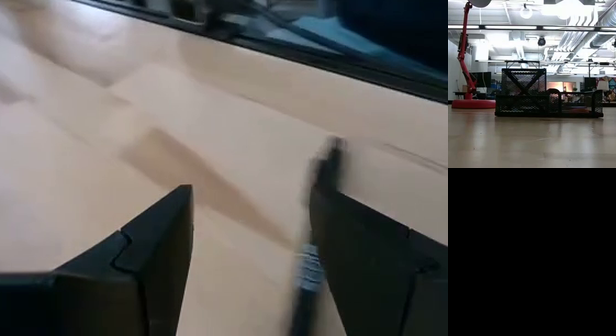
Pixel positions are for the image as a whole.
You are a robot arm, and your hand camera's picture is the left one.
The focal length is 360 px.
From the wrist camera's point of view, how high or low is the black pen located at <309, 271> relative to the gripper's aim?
4.2cm down.
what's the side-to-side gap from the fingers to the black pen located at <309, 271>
2.4cm right.
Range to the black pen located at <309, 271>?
14.1cm.
